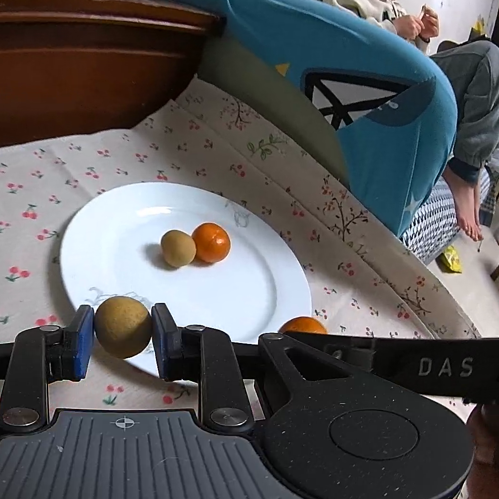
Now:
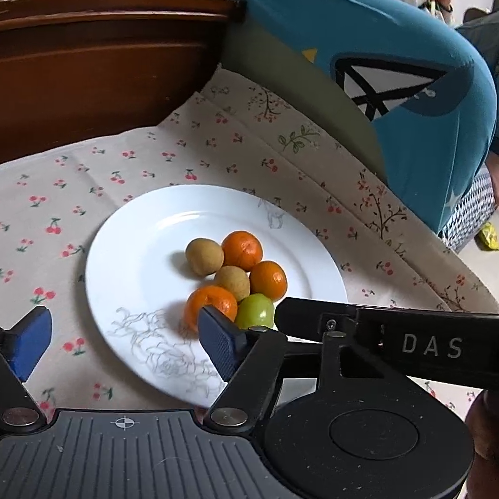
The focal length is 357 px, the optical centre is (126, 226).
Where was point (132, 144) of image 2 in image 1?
[107, 143]
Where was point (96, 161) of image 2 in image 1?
[72, 156]
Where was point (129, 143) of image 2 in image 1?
[105, 142]
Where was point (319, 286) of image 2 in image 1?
[283, 283]
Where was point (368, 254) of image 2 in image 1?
[329, 255]
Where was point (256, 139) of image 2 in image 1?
[226, 145]
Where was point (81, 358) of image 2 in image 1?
hidden
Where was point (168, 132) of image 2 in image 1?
[141, 135]
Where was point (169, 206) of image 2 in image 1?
[141, 200]
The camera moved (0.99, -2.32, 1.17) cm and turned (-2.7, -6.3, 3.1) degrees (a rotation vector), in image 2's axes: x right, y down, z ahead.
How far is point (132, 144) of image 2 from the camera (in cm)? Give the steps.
Match in image 1: (107, 143)
Lens distortion: small
With the camera's turn undone = (107, 143) rotated by (2.7, 6.3, -3.1) degrees = (141, 125)
Parallax in y = 125 - 144 = -19 px
Pixels from centre = 125 - 226 = -101 px
Depth = (focal length · move down - pixels from centre · move ahead) / parallax = (357 · (-2.32) - (-101) · 1.17) / (-19) = (-828.24 - (-118.17)) / (-19) = -710.07 / (-19) = 37.4 cm
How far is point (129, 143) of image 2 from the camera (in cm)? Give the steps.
Match in image 1: (105, 142)
Lens distortion: small
With the camera's turn undone = (105, 142) rotated by (2.7, 6.3, -3.1) degrees = (139, 124)
Parallax in y = 124 - 143 = -19 px
Pixels from centre = 124 - 226 = -102 px
Depth = (focal length · move down - pixels from centre · move ahead) / parallax = (357 · (-2.32) - (-102) · 1.17) / (-19) = (-828.24 - (-119.34)) / (-19) = -708.9 / (-19) = 37.3 cm
